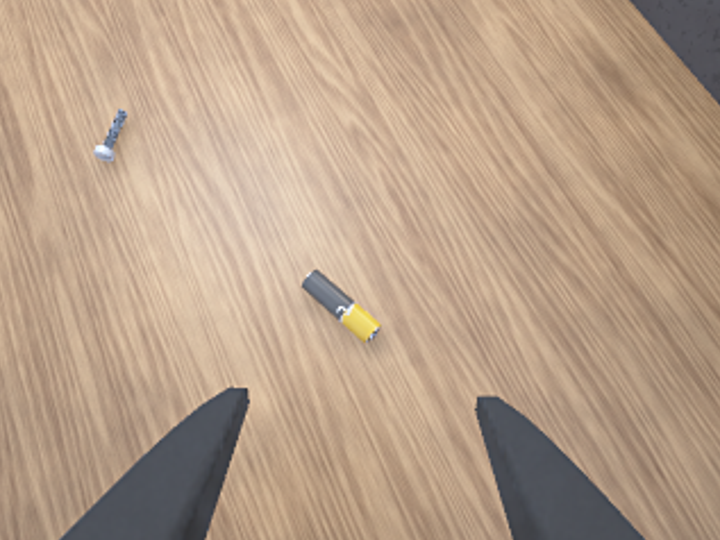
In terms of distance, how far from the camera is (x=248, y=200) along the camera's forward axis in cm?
28.7

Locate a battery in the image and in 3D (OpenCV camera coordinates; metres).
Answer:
(341, 305), at (-0.010, 0.020, 0.251)

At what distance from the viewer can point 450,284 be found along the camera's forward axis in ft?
0.885

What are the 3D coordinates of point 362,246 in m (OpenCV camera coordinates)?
(0.001, -0.015, 0.278)

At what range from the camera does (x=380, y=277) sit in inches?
10.67

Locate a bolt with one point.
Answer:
(112, 137)

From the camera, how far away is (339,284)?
0.269 m

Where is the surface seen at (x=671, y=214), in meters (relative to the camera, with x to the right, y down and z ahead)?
(0.201, -0.036, 0.287)

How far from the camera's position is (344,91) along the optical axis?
31.5 cm

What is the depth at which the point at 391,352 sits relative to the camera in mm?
256

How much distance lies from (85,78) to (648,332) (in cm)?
40.4

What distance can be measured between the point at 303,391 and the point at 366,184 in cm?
13.5

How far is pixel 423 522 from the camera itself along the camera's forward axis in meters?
0.228

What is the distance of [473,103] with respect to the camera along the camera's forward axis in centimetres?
31.3
